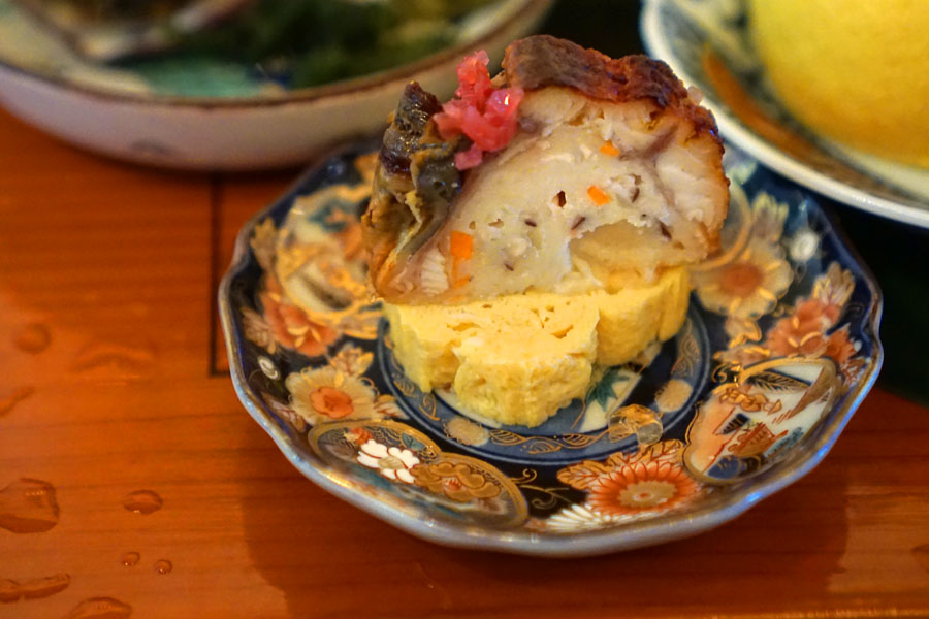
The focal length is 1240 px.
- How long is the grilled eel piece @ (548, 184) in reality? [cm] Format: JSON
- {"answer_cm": 6.2}
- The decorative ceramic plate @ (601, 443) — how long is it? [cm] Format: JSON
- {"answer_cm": 11.0}
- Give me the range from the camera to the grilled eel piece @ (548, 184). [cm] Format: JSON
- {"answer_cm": 21.1}
